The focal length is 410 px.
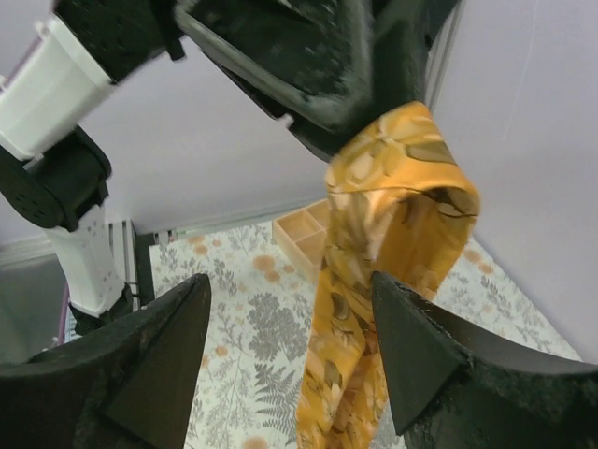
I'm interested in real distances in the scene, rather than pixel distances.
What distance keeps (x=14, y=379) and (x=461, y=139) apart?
967mm

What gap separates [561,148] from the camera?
2.225 ft

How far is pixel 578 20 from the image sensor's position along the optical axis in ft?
1.990

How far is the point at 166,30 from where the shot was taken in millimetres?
241

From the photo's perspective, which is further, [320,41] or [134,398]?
[320,41]

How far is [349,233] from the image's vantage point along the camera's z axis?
128 mm

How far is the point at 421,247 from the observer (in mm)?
135

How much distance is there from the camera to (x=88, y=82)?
0.969 ft

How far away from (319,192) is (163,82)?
1.562 feet

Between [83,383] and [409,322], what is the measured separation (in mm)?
72

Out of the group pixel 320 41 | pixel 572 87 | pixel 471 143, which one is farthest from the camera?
pixel 471 143

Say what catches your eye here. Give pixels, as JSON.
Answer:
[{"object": "tie", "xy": [369, 243]}]

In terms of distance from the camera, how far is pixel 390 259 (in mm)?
138

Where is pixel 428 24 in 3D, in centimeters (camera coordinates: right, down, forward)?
(5.3, -8.2, 16.7)

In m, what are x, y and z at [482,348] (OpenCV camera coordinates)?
(0.035, 0.023, 0.076)

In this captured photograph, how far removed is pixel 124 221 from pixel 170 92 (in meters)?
0.332

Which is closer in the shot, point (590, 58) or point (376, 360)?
point (376, 360)

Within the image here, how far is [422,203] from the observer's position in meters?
0.126
